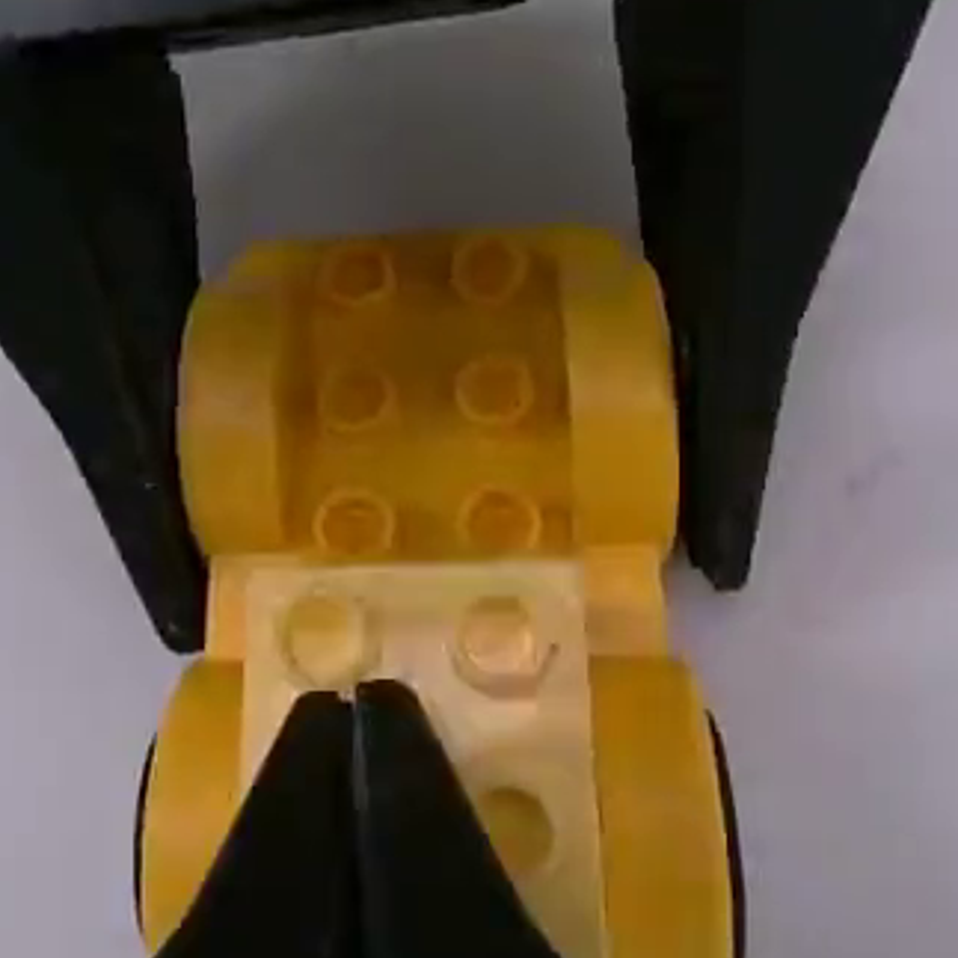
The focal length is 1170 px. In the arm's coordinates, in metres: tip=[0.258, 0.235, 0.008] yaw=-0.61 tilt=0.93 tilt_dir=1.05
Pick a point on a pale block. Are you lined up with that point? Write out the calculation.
Pale block: pixel (422, 639)
Spot straight below the gripper: (411, 802)
Offset right in the picture: about 0.005 m
Offset up in the picture: about 0.011 m
Picture right, in the arm's axes = (cos(yaw), sin(yaw)) = (cos(-0.61), sin(-0.61)) = (0.820, -0.573)
Picture up, in the arm's axes = (-sin(yaw), cos(yaw)) = (0.573, 0.820)
Move = offset right * picture right + offset up * picture up = 0.005 * (0.820, -0.573) + 0.011 * (0.573, 0.820) = (0.010, 0.006) m
New position = tip + move = (0.258, 0.235) + (0.010, 0.006) = (0.268, 0.241) m
Length of the move = sqrt(0.010^2 + 0.006^2) = 0.012 m
Lined up (within 0.02 m)? 0.012 < 0.02, so yes
